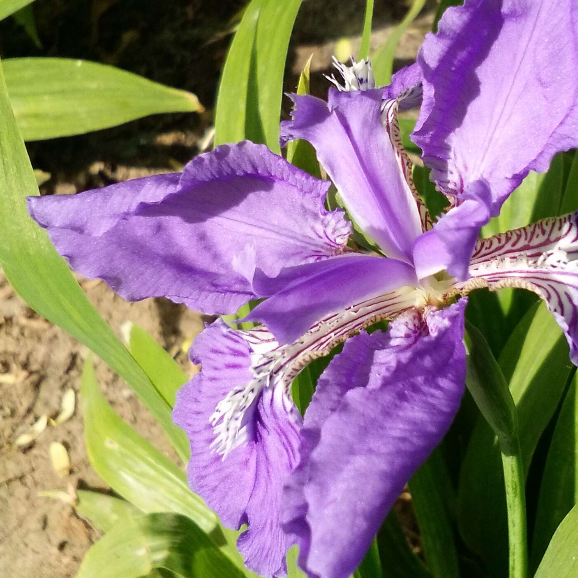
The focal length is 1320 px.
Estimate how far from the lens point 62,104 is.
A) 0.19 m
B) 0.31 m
B) 0.31 m
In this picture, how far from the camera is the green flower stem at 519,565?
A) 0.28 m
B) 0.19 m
B) 0.19 m
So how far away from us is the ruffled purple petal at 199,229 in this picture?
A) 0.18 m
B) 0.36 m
A) 0.18 m
